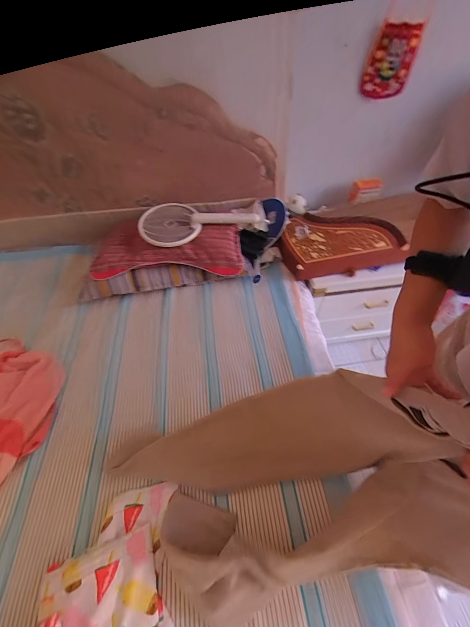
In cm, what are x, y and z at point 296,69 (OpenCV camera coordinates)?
(17.6, -69.4, 74.4)

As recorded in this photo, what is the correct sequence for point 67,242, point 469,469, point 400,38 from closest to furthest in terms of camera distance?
1. point 469,469
2. point 400,38
3. point 67,242

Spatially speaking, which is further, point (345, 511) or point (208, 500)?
point (208, 500)

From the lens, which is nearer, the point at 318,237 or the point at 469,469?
the point at 469,469

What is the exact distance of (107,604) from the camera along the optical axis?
47.4cm

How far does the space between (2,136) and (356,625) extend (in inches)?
55.42

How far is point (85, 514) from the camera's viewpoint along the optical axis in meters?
0.586

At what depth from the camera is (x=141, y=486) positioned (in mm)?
619

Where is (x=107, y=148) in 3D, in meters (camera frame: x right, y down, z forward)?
(-0.434, -0.561, 0.891)

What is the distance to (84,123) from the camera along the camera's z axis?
2.556 ft

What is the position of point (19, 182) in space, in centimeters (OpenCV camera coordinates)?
(-70.2, -42.7, 85.1)

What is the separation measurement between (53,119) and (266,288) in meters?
0.833

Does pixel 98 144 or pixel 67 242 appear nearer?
pixel 98 144

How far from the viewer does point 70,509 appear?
0.587 meters

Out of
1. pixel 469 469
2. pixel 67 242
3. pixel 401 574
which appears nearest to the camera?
pixel 469 469

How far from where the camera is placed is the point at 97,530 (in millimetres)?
571

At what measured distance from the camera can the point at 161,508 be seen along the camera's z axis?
22.59 inches

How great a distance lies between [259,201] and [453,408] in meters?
0.961

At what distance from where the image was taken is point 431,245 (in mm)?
401

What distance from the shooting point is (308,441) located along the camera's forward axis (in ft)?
1.869

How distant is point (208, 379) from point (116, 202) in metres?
0.752

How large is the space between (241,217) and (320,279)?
361 mm

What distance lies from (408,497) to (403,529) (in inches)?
2.43
